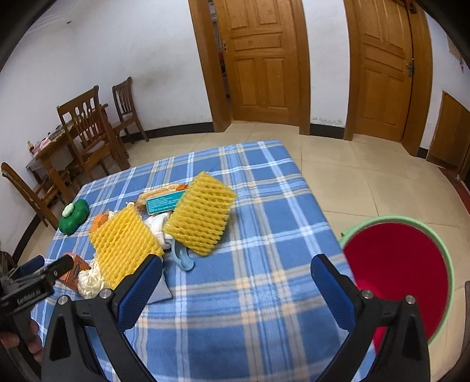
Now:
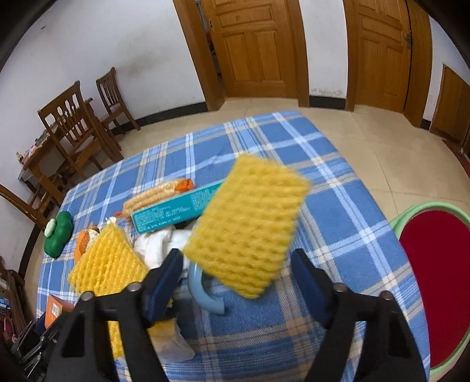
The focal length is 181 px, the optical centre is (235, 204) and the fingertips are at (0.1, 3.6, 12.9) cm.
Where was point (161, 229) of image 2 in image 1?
[164, 211]
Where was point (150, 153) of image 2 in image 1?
[159, 164]
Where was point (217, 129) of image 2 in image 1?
[213, 151]
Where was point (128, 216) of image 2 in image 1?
[141, 204]
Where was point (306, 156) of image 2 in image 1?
[273, 176]
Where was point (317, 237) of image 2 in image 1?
[266, 228]
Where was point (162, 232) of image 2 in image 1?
[164, 214]
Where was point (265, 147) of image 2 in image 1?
[245, 168]
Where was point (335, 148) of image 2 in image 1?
[299, 171]
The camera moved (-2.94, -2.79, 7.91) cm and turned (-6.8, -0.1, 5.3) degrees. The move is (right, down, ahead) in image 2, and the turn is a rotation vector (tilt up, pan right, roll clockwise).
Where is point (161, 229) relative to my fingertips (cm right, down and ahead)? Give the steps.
Match in image 1: (164, 211)
Lens distortion: small
With the camera's turn undone = (164, 211) rotated by (6.8, 0.1, -5.3) degrees = (164, 196)
Disparity in y = 196 - 229 = -33 px
Pixels from centre = 196 - 204 = -8 px
Depth = (focal length * move down - pixels from centre * move ahead) / disparity = (181 * (-2.79) - (-8) * 7.91) / (-33) = (-504.99 - (-63.28)) / (-33) = -441.71 / (-33) = 13.4 cm
Right of the camera ≈ -5.9 cm
Down from the camera ≈ 2.0 cm
From the fingertips = (right, down, depth) - fingertips = (-5.9, 2.0, 13.4) - (0.1, 3.6, 12.9) = (-6.0, -1.6, 0.5) cm
Between the fingers? no
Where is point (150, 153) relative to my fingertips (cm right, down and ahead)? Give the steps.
Match in image 1: (159, 164)
Lens distortion: too large to triangulate
Depth ≈ 28.6 cm
Right of the camera ≈ -15.2 cm
Down from the camera ≈ -9.1 cm
From the fingertips = (right, down, depth) - fingertips = (-15.2, -9.1, 28.6) - (0.1, 3.6, 12.9) = (-15.3, -12.7, 15.7) cm
Between the fingers? no
